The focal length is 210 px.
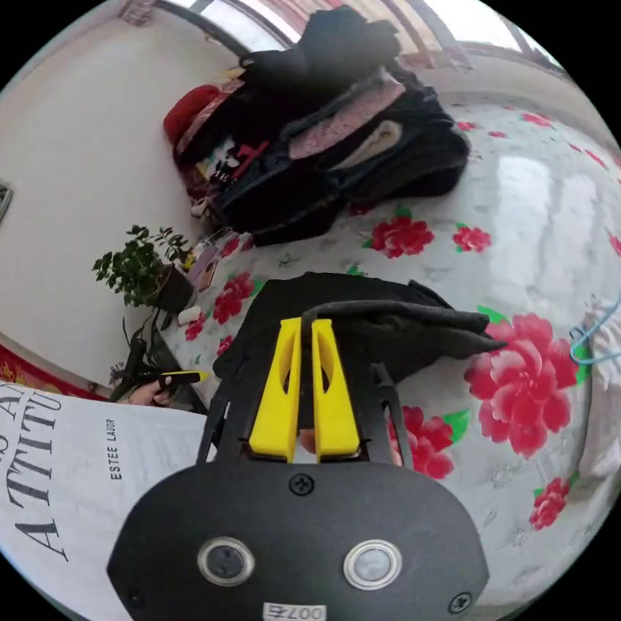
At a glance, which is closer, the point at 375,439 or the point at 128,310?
the point at 375,439

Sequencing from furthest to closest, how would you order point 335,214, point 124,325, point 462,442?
point 124,325 → point 335,214 → point 462,442

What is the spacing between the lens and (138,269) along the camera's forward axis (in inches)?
24.82

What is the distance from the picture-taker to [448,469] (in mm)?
186

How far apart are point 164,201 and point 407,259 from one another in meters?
1.371

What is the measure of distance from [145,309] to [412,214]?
134.2 centimetres

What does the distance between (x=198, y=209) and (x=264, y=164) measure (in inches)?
34.37

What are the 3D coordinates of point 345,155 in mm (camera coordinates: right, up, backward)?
(87, 361, -407)

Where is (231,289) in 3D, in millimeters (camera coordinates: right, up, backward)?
(-275, 76, -684)

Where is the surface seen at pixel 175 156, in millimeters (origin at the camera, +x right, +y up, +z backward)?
(-866, 1046, -968)

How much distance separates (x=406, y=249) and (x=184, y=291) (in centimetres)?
84.4

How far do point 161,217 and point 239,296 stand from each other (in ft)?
3.060

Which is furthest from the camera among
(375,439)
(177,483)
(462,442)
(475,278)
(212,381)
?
(212,381)

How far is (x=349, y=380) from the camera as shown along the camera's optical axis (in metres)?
0.078

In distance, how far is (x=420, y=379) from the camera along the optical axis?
266 millimetres

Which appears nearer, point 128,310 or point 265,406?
point 265,406

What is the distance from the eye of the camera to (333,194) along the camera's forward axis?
526 millimetres

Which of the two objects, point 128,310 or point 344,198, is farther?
point 128,310

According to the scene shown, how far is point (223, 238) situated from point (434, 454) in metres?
1.185

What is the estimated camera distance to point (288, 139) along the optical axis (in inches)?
15.94

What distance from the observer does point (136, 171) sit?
2.605ft

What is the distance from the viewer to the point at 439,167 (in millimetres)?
340

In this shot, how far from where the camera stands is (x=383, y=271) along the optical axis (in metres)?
0.402
